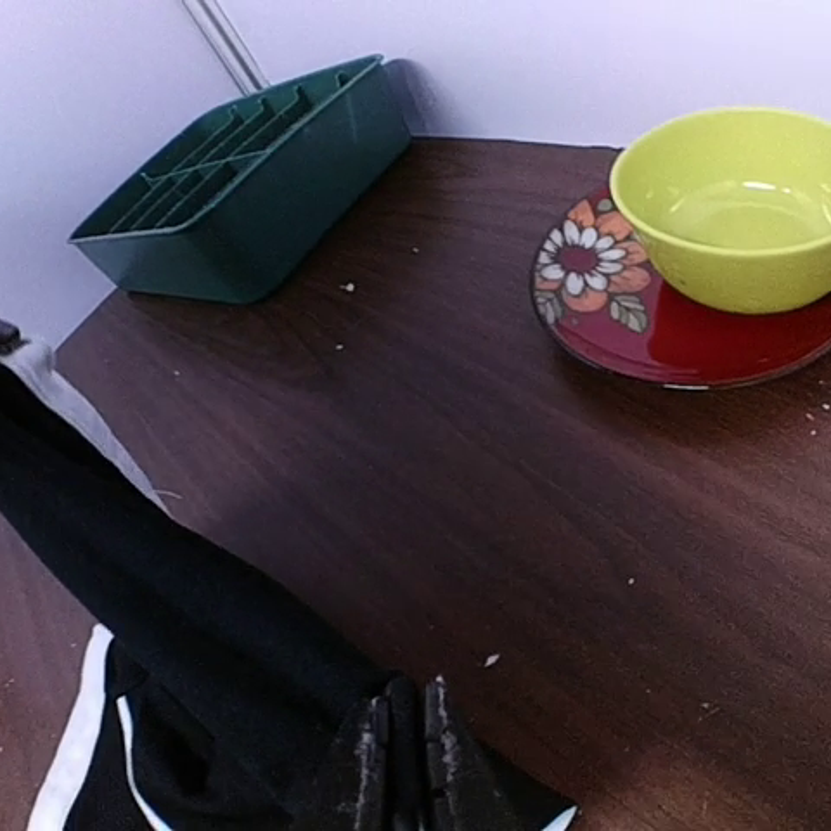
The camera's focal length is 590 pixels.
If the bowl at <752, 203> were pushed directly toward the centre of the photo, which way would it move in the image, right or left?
Left

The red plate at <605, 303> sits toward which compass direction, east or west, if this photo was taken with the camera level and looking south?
West

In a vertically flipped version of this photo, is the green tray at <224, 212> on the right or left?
Left

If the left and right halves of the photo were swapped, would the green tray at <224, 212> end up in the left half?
No

